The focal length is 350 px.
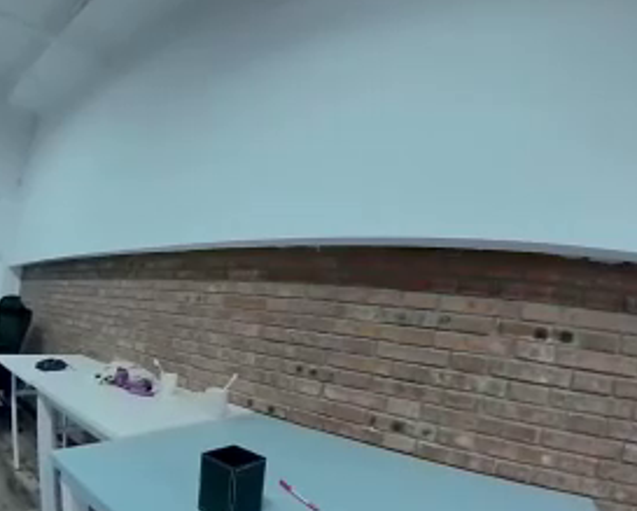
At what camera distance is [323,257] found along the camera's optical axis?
4.153 feet

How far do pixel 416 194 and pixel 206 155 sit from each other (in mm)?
927

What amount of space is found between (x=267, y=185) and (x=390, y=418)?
908 millimetres

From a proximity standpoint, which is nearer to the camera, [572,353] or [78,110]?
[572,353]

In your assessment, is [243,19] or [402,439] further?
[243,19]

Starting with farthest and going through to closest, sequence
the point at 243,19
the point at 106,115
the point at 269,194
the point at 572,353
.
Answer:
the point at 106,115 → the point at 243,19 → the point at 269,194 → the point at 572,353

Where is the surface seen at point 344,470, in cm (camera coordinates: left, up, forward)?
(-7.4, -54.8, 79.5)

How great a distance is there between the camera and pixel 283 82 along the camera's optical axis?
1.365 m

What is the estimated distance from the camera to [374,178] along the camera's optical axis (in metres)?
1.091

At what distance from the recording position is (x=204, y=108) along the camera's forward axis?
1580 mm

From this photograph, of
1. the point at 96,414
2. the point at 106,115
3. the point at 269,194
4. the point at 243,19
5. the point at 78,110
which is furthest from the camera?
the point at 78,110

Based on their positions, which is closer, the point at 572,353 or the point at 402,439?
the point at 572,353

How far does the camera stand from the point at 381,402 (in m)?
1.040

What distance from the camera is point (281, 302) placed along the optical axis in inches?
51.62

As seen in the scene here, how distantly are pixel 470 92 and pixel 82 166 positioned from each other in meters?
2.329

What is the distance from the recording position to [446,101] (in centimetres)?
103.3

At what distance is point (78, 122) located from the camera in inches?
94.05

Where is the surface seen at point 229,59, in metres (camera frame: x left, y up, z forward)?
(0.388, 0.917, 1.571)

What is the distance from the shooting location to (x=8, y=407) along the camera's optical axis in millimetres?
2186

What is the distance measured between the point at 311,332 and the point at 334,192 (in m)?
0.482

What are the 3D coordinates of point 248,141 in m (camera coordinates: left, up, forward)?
(0.266, 0.454, 1.385)

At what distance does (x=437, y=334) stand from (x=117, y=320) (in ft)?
5.652

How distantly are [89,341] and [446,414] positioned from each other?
212.9 cm
